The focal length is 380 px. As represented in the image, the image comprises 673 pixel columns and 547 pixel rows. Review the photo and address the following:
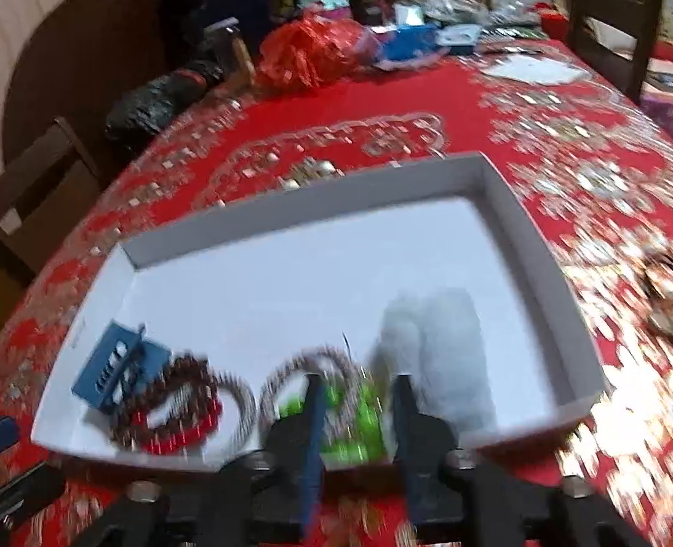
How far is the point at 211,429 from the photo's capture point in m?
0.189

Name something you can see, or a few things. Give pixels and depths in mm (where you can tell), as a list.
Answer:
- braided bracelet (281, 376)
- fluffy pale band (435, 341)
- white tray (533, 248): 201 mm
- blue hair clip (118, 365): 209 mm

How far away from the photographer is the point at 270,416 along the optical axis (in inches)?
7.53

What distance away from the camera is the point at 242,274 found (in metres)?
0.287

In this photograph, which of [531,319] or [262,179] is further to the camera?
[262,179]

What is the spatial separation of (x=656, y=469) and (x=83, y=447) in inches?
13.50

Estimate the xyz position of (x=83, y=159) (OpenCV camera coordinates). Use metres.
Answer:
(-0.694, -0.322, 0.843)

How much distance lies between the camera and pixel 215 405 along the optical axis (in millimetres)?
197

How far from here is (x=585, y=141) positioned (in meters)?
0.308

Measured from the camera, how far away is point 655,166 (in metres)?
0.257

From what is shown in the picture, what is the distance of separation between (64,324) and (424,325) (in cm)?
36.4

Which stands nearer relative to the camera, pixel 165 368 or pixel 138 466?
pixel 138 466

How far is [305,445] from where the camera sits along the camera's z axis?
84mm

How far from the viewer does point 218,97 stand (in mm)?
800

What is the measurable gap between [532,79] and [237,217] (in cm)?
46.9

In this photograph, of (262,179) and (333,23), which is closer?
(262,179)

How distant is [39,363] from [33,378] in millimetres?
18

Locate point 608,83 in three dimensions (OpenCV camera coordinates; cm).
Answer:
(41.1, -30.0, 41.7)
